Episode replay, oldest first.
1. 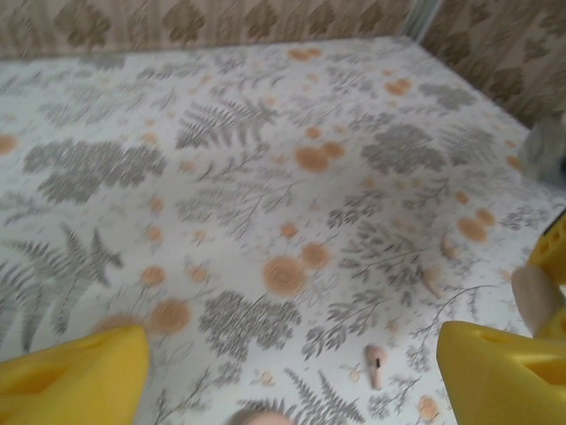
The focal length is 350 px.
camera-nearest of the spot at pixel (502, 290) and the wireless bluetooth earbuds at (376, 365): The wireless bluetooth earbuds at (376, 365).
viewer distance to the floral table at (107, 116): 39.9 centimetres.
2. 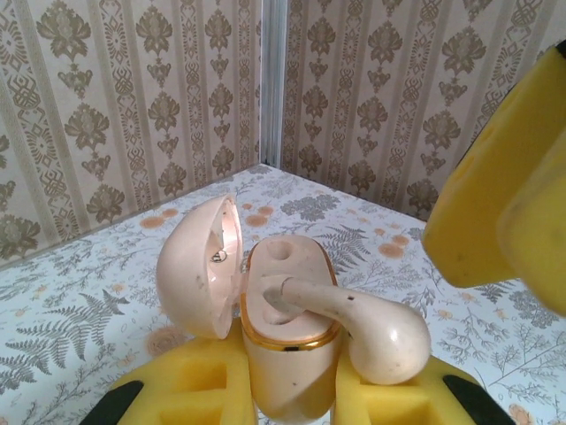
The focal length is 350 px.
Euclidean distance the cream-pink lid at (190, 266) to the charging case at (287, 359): 2.5 centimetres.
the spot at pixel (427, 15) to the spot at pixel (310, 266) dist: 65.1 centimetres.
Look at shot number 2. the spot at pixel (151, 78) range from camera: 59.6 centimetres.
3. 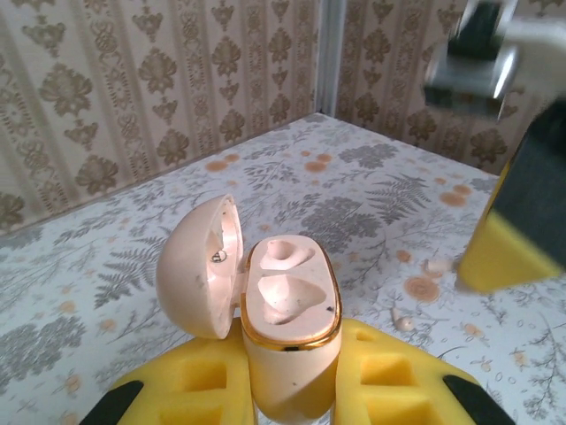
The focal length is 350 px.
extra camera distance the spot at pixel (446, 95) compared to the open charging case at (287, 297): 10.5 centimetres.
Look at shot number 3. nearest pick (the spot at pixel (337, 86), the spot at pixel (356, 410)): The spot at pixel (356, 410).
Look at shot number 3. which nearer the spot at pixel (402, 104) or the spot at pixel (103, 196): The spot at pixel (103, 196).
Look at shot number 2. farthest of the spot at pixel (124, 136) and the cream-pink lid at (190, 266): The spot at pixel (124, 136).
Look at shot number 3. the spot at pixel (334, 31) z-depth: 78.4 centimetres.
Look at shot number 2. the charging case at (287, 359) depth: 6.4 centimetres.
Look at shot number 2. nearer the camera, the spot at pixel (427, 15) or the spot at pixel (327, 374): The spot at pixel (327, 374).
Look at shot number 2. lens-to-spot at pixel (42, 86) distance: 47.5 centimetres.
